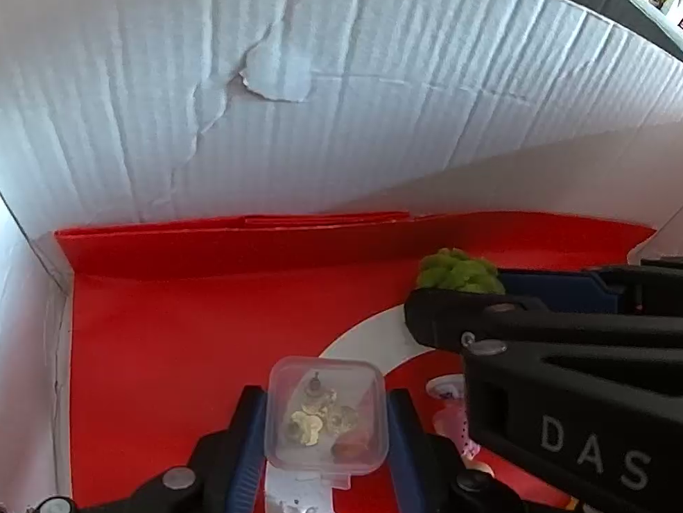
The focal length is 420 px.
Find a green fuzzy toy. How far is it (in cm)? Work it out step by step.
Location: (449, 270)
Edges: (419, 266), (497, 274)
Span in pixels = √((497 - 419)² + (274 - 266)²) = 78 px
Physical span ≈ 2.7 cm
Depth = focal length × physical span / span in pixels = 420 × 2.7 / 78 = 14.5 cm
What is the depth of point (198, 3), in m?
0.070
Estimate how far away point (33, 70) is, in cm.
6.8
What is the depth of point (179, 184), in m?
0.111
